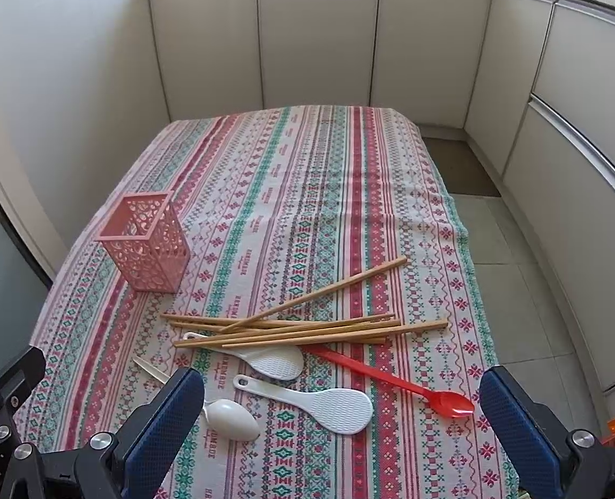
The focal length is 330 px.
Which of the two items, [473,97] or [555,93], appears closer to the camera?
[555,93]

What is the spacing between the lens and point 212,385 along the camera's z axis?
303 mm

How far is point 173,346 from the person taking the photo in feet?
1.094

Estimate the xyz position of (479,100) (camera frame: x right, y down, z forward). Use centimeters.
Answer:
(62.6, -58.1, 102.5)

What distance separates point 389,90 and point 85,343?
1.208 metres

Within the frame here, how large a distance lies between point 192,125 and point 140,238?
0.511m

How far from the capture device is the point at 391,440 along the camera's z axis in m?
0.257

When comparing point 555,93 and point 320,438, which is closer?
point 320,438

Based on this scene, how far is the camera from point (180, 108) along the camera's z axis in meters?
1.187

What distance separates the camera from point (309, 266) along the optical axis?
40.2cm

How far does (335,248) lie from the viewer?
421 millimetres

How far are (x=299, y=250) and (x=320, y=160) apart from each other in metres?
0.225

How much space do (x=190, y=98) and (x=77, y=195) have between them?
2.144ft

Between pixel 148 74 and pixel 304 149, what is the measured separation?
0.835 m

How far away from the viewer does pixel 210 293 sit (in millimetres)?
381

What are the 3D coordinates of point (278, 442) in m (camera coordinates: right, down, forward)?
(-0.030, 0.174, 0.262)

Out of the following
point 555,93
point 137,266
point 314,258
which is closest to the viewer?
point 137,266

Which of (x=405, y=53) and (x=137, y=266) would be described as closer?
(x=137, y=266)

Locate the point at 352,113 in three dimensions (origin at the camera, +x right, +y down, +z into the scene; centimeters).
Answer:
(9.7, -31.6, 70.7)

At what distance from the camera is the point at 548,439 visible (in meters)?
0.056

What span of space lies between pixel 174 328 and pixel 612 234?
78.0cm

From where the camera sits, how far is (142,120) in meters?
1.005

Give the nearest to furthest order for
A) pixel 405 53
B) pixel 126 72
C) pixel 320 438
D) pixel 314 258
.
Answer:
pixel 320 438 → pixel 314 258 → pixel 126 72 → pixel 405 53
